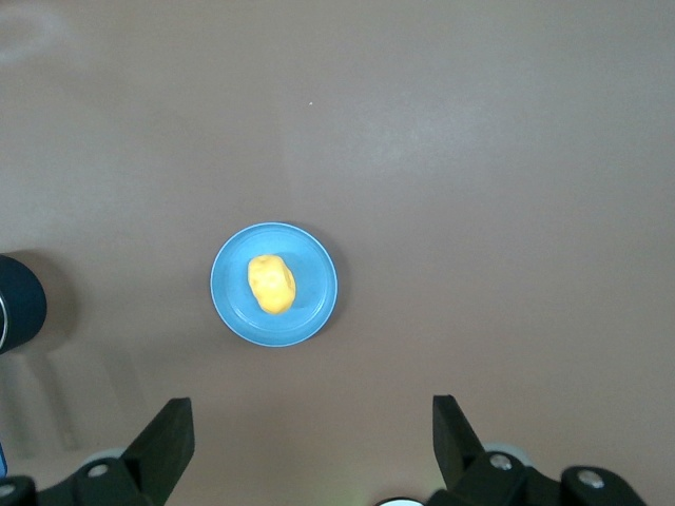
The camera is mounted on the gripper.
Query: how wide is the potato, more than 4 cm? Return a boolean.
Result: True
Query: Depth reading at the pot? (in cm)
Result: 60.7 cm from the camera.
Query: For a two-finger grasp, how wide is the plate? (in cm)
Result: Just about 19.9 cm.
